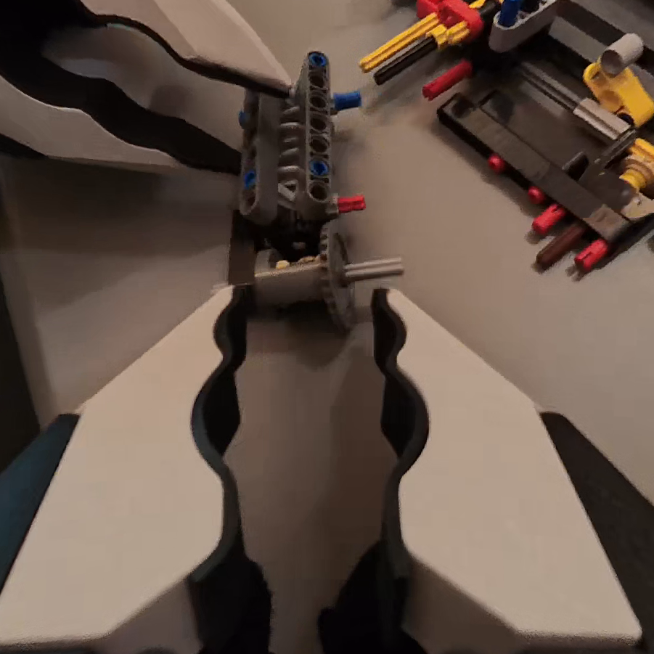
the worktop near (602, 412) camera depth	5.8 inches
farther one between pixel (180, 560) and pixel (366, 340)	pixel (366, 340)
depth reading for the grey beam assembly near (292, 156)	6.5 inches
